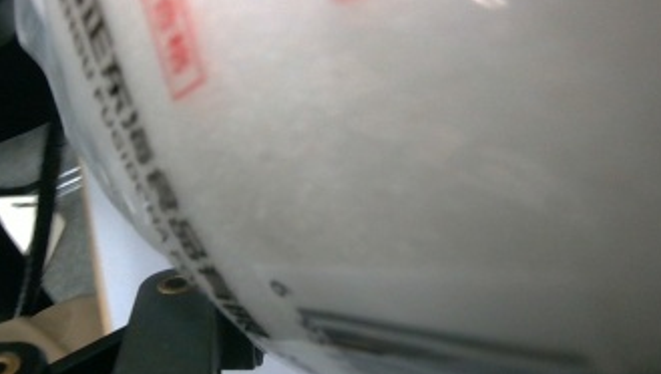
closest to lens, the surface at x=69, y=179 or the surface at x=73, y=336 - The surface at x=73, y=336.
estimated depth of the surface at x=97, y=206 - 8.3 inches.
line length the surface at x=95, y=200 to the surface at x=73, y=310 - 3.2 inches.
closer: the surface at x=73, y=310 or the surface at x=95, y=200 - The surface at x=95, y=200.
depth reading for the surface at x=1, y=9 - 7.3 inches.
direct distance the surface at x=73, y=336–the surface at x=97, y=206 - 2.9 inches.
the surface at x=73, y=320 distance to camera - 9.3 inches.
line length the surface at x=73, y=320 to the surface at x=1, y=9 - 6.4 inches.
